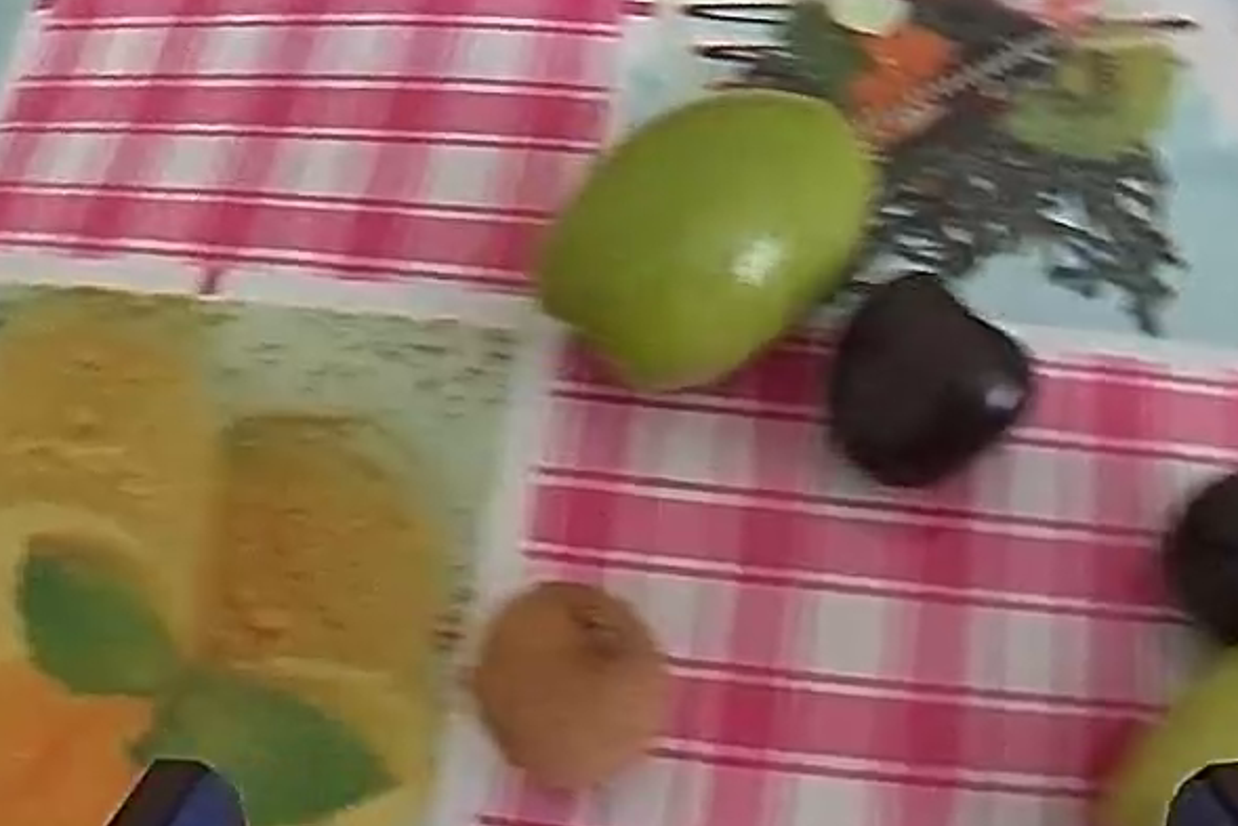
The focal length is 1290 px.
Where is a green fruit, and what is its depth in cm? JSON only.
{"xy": [703, 240], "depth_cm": 17.5}
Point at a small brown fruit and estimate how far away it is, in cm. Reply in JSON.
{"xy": [570, 684], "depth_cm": 15.9}
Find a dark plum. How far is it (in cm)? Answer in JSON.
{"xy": [930, 377], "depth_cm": 17.6}
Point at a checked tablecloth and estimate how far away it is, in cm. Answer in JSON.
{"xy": [366, 34], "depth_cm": 22.9}
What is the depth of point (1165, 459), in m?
0.192
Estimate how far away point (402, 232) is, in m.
0.211
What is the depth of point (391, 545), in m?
0.189
